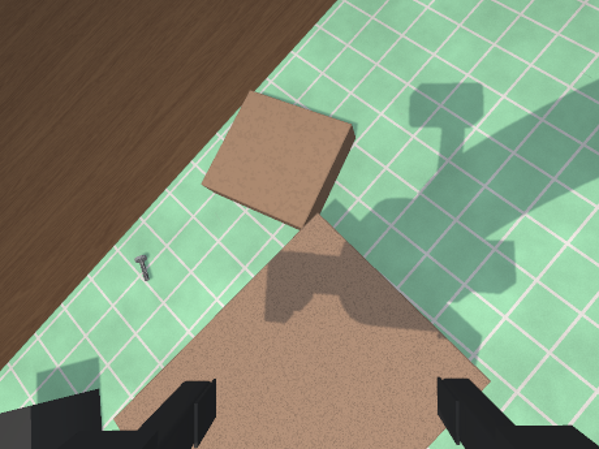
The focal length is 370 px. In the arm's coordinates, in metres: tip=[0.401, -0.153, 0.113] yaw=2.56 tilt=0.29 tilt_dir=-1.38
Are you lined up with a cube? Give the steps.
Cube: pixel (43, 430)
Going straight down, the gripper lands at: (350, 371)
Error right in the image ~ -0.210 m
Error up in the image ~ -0.041 m
Image right, in the arm's axes = (cos(yaw), sin(yaw)) = (cos(2.56), sin(2.56)) = (-0.836, 0.549)
Image up, in the arm's axes = (-sin(yaw), cos(yaw)) = (-0.549, -0.836)
Move = error right * image right + error up * image up = -0.210 * (-0.836, 0.549) + (-0.041) * (-0.549, -0.836) = (0.198, -0.081) m
Target = tip + move = (0.401, -0.153) + (0.198, -0.081) = (0.599, -0.234) m
Length of the move = sqrt(0.198**2 + (-0.081)**2) = 0.214 m
Lined up (within 0.02 m)? 0.214 >= 0.02, so no
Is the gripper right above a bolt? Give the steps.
Bolt: pixel (141, 262)
Going straight down, the gripper lands at: (350, 371)
Error right in the image ~ -0.183 m
Error up in the image ~ 0.077 m
Image right, in the arm's axes = (cos(yaw), sin(yaw)) = (cos(2.56), sin(2.56)) = (-0.836, 0.549)
Image up, in the arm's axes = (-sin(yaw), cos(yaw)) = (-0.549, -0.836)
Move = error right * image right + error up * image up = -0.183 * (-0.836, 0.549) + 0.077 * (-0.549, -0.836) = (0.111, -0.165) m
Target = tip + move = (0.401, -0.153) + (0.111, -0.165) = (0.512, -0.318) m
Length of the move = sqrt(0.111**2 + (-0.165)**2) = 0.199 m
Lined up (within 0.02 m)? 0.199 >= 0.02, so no
